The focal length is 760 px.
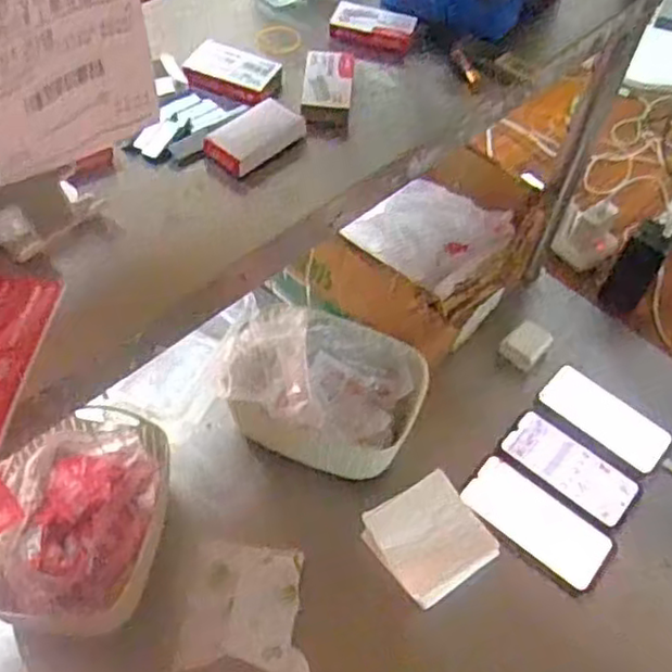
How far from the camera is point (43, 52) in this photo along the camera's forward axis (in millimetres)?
291

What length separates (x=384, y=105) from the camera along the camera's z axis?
60.3 centimetres

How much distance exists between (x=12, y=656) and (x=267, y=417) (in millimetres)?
346

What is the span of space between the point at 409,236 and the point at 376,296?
10.0 centimetres

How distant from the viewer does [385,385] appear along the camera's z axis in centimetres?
86.1

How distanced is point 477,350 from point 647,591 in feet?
1.075

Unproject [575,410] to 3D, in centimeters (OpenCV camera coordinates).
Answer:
(28.2, 8.8, 90.4)

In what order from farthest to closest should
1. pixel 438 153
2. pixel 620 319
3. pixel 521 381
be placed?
pixel 620 319
pixel 521 381
pixel 438 153

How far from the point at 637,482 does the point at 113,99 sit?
0.731 m

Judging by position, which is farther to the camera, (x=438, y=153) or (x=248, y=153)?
(x=438, y=153)

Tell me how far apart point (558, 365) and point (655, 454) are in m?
0.156

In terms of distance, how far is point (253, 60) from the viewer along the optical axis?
59.1 cm

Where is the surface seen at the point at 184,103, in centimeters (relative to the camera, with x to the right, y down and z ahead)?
(-11.3, -17.3, 56.8)

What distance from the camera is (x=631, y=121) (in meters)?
1.255

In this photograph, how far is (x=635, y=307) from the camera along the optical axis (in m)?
1.045

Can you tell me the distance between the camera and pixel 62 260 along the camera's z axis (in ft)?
1.557

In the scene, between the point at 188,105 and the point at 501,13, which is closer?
the point at 188,105

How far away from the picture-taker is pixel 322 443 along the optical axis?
33.56 inches

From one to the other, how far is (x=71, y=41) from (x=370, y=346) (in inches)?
23.56

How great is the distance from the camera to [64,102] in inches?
12.14

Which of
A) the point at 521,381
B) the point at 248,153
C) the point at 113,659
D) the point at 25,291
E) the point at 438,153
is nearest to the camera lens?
the point at 25,291

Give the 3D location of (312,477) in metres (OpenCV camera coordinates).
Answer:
(-0.027, 0.159, 0.861)

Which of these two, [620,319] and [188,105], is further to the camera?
[620,319]
